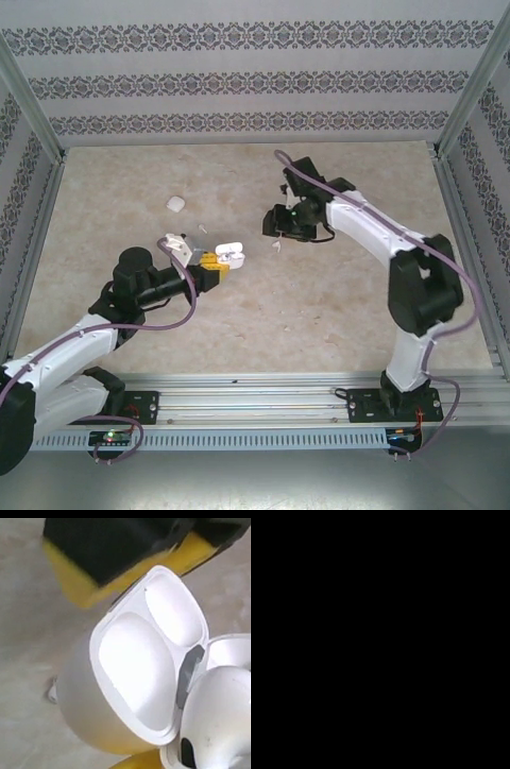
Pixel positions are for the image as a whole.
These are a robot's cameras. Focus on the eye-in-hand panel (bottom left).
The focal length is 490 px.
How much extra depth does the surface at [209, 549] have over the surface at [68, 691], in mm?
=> approximately 187 mm
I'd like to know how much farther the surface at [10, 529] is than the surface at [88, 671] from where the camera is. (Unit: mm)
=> approximately 445 mm
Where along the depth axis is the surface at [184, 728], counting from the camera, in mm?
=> approximately 79 mm
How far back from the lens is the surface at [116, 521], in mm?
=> approximately 206 mm
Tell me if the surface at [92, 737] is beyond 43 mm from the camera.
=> yes
